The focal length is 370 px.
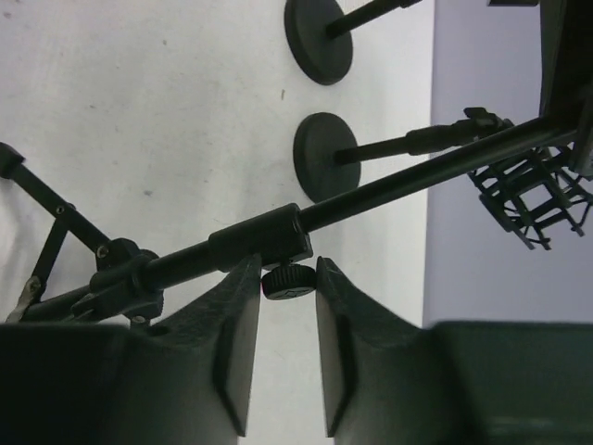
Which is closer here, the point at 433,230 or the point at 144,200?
the point at 144,200

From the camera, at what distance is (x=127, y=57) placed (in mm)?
266

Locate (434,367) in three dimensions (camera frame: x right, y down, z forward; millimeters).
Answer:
(14, 14, 35)

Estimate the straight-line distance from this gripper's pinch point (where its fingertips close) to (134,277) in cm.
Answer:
6.4

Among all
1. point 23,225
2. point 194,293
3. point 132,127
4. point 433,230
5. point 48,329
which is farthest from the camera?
point 433,230

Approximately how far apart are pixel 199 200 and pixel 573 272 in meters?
0.486

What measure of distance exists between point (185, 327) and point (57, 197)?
159 millimetres

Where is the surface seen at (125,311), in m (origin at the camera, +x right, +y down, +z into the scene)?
(-0.072, 0.038, 0.154)

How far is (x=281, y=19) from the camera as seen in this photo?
0.383m

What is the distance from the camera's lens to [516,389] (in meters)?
0.030

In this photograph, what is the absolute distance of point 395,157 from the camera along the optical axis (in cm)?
54.8

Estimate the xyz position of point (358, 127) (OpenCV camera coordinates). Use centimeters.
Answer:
(8.4, -12.4, 48.1)

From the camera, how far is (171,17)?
29.2 cm

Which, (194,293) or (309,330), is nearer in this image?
(194,293)

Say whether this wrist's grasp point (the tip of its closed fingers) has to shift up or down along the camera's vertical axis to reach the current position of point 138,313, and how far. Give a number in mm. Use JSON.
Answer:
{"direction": "down", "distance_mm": 24}

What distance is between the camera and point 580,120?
132 mm

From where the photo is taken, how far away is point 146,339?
0.134 feet

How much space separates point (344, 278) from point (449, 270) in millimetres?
532

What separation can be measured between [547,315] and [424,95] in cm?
39.2

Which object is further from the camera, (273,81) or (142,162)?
(273,81)

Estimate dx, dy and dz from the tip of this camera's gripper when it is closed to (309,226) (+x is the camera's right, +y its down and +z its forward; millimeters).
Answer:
(9, -17, 0)

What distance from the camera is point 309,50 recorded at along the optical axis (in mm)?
397

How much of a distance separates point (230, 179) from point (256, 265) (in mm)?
207

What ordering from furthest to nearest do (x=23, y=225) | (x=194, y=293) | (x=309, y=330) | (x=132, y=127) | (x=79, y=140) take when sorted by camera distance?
1. (x=309, y=330)
2. (x=194, y=293)
3. (x=132, y=127)
4. (x=79, y=140)
5. (x=23, y=225)

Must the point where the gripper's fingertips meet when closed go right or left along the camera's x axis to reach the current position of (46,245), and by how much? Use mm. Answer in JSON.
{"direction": "left", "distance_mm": 130}

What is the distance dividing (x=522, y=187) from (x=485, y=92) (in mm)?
439

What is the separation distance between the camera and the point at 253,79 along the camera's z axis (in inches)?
13.89
